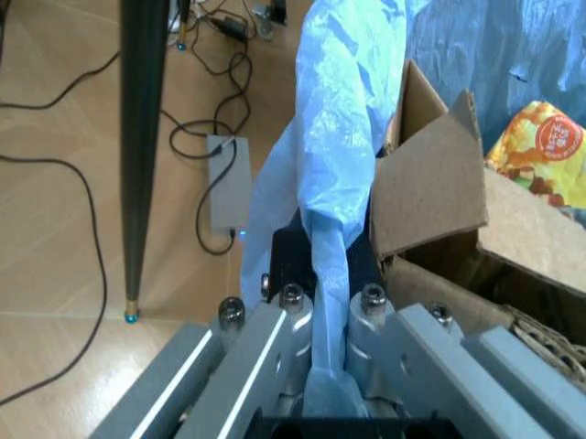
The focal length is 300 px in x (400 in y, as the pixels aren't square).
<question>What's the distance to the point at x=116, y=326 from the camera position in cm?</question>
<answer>72.3 cm</answer>
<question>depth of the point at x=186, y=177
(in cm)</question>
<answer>92.7 cm</answer>
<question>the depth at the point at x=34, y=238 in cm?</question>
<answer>73.1 cm</answer>
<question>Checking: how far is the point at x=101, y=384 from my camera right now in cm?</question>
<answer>67.1 cm</answer>
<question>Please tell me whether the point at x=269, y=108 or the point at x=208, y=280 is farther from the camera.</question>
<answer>The point at x=269, y=108</answer>
